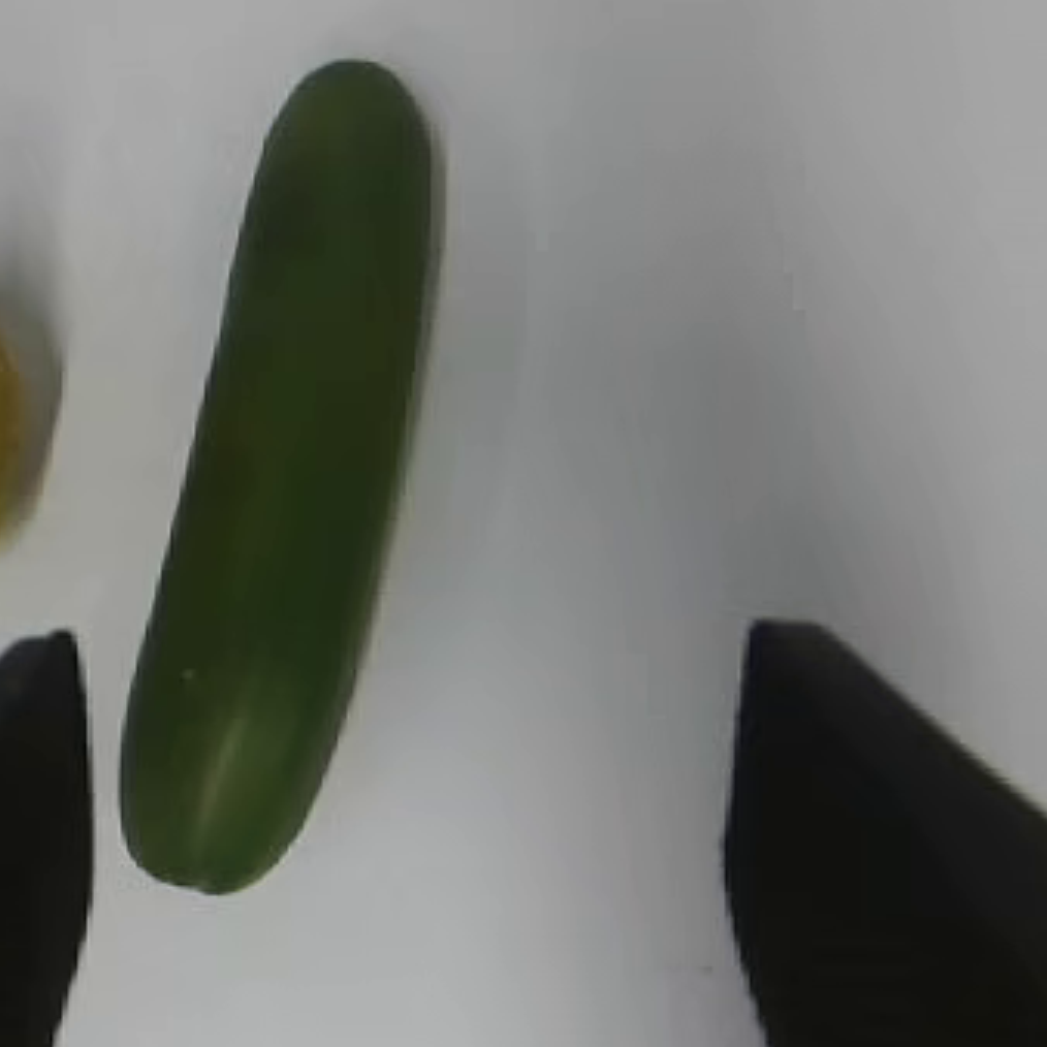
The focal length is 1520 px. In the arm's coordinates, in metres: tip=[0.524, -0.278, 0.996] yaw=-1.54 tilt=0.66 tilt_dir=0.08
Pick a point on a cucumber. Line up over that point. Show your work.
Cucumber: at (283, 472)
Where the gripper would land: (433, 757)
Offset right in the picture ≈ -0.027 m
Offset up in the picture ≈ 0.055 m
Picture right, in the arm's axes = (cos(yaw), sin(yaw)) = (cos(-1.54), sin(-1.54)) = (0.031, -1.000)
Picture up, in the arm's axes = (-sin(yaw), cos(yaw)) = (1.000, 0.031)
Move = offset right × picture right + offset up × picture up = -0.027 × (0.031, -1.000) + 0.055 × (1.000, 0.031) = (0.054, 0.029) m
New position = tip + move = (0.524, -0.278) + (0.054, 0.029) = (0.578, -0.249) m
Distance to move = √(0.054² + 0.029²) = 0.061 m
Lined up before the move (within 0.02 m)? 0.061 ≥ 0.02, so no
